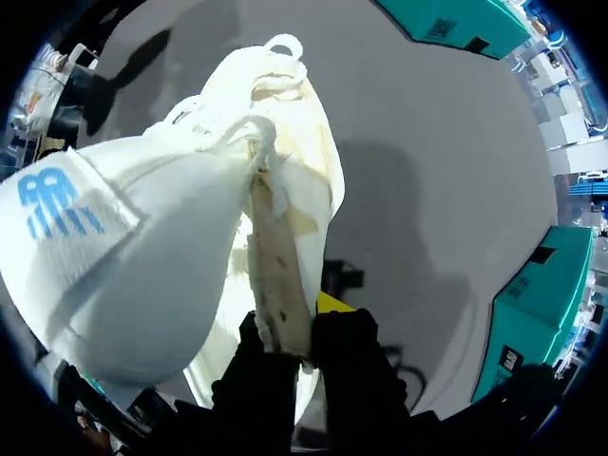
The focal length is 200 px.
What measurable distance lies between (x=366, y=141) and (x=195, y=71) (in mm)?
226

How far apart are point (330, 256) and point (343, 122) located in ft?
0.42

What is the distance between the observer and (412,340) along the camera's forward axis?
18.6 centimetres

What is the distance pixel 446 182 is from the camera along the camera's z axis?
0.594 feet

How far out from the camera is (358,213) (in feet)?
0.59

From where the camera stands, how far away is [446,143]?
18.0 centimetres

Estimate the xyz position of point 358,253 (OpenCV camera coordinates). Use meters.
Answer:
(0.047, 0.032, 0.183)

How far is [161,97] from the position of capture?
0.17m

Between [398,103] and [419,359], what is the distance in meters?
0.32

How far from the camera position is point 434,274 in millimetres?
184

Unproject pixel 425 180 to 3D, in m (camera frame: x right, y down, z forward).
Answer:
(0.120, -0.040, 0.181)

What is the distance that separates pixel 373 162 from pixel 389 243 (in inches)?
3.10

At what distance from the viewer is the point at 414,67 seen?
6.91 inches

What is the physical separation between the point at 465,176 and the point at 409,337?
7.94 inches

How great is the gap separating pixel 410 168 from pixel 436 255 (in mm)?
96

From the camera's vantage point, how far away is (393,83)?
0.580ft

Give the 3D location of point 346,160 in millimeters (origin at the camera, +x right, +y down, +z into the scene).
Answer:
(35, -54, 180)

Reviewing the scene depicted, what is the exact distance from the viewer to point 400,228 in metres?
0.18
